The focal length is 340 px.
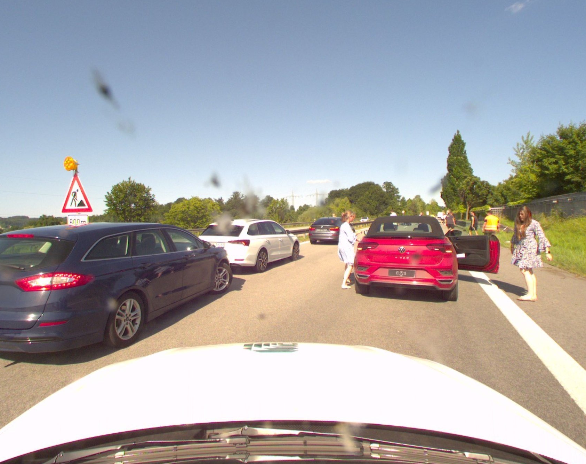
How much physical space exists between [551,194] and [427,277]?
31552mm

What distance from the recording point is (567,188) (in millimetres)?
26733

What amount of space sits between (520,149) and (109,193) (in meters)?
44.2

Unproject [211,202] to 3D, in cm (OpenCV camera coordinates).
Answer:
(-1185, -422, 4744)

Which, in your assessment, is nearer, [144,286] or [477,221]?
[144,286]

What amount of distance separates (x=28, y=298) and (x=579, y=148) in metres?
30.1

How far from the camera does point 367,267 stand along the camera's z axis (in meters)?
6.20

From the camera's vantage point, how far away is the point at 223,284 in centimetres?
687

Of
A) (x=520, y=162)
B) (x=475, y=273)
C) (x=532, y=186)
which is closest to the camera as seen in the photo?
(x=475, y=273)

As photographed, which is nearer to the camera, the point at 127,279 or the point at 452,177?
the point at 127,279

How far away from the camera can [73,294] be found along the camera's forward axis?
3.33 m

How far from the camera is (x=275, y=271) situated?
9.42 metres

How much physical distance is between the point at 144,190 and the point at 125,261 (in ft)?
123

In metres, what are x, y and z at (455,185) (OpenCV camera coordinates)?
(26.42, -7.60, 57.60)

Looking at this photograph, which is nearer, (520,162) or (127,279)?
(127,279)

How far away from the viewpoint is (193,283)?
5.49 m

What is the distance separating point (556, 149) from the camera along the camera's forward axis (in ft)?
80.0

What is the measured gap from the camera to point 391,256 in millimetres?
6148

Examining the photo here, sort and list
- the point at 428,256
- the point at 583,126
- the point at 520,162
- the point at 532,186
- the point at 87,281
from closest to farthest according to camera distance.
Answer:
the point at 87,281, the point at 428,256, the point at 583,126, the point at 532,186, the point at 520,162

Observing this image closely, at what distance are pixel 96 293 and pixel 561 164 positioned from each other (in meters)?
29.2

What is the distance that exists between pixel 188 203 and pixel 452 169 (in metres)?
43.3

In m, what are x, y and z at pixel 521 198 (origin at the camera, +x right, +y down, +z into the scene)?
(23.98, -3.59, 37.73)

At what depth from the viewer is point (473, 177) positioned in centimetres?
4885
